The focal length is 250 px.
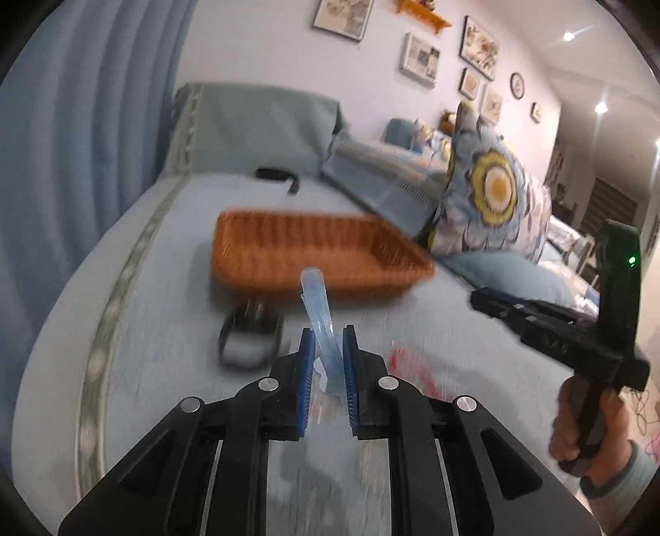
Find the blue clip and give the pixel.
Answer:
[321, 317]

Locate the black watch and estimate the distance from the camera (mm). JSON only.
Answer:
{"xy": [249, 337], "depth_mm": 247}

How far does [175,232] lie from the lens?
0.415 meters

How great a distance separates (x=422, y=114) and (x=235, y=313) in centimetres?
174.2

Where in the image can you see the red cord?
(408, 363)

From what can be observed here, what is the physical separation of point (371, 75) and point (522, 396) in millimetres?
1593

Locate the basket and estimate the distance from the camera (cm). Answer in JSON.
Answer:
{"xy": [313, 256], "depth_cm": 40.3}

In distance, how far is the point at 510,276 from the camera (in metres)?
0.446

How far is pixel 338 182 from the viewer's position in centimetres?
102.4

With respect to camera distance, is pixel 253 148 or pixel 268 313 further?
pixel 253 148

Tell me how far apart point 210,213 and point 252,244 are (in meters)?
0.222

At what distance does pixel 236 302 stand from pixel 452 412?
0.889 feet

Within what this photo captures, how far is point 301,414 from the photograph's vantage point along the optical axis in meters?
0.069

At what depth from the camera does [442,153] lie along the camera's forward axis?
123.1cm

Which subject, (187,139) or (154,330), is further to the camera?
(187,139)

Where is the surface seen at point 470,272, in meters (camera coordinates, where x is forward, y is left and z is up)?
(0.501, -0.311, 0.001)

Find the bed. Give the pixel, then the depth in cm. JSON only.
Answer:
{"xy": [164, 330], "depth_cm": 22.7}

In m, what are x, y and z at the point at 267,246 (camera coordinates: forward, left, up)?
(0.400, 0.100, 0.042)

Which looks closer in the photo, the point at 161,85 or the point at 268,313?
the point at 268,313

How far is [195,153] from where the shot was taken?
2.947 ft

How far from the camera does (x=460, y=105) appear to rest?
0.442 metres

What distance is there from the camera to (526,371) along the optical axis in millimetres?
280
